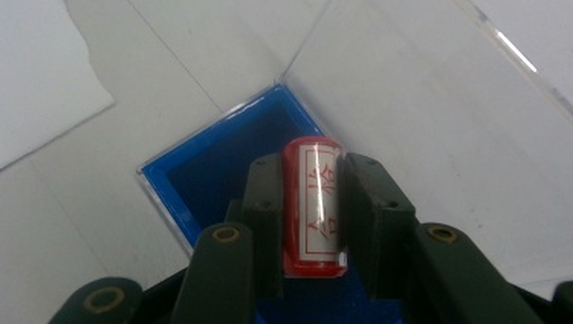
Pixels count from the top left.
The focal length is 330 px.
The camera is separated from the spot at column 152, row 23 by 0.193 m.
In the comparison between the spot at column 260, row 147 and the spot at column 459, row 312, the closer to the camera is the spot at column 459, row 312.
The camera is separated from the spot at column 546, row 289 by 0.177 m.
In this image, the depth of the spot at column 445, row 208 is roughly 0.182 m.
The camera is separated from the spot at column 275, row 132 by 0.166 m.
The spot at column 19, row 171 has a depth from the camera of 0.161 m.
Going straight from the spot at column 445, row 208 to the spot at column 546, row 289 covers 0.067 m.
